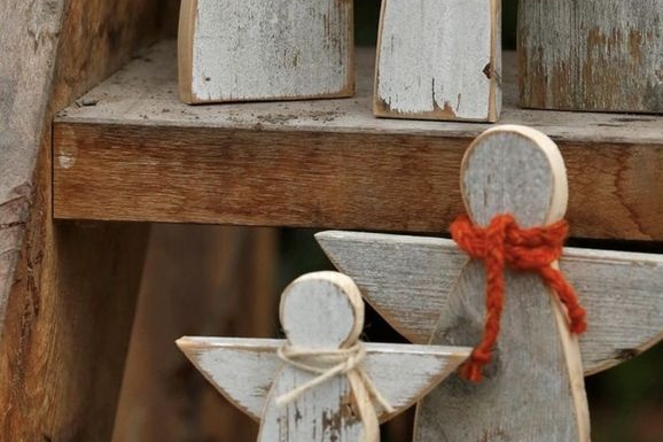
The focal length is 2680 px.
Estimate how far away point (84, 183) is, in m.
1.580
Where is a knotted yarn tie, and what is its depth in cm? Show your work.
Pixel: (517, 257)
Opposite edges: (480, 380), (515, 218)
Apparent span = sqrt((515 - 480)^2 + (380 - 218)^2) = 166 px
True span ≈ 9.0 cm
Depth = focal length * true span / apparent span = 2680 * 9.0 / 166 = 145.3 cm
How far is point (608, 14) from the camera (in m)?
1.596
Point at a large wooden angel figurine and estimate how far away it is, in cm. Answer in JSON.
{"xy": [516, 353], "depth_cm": 147.0}
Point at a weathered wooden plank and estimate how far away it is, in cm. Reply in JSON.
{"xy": [368, 152], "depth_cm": 155.5}
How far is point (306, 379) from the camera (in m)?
1.446
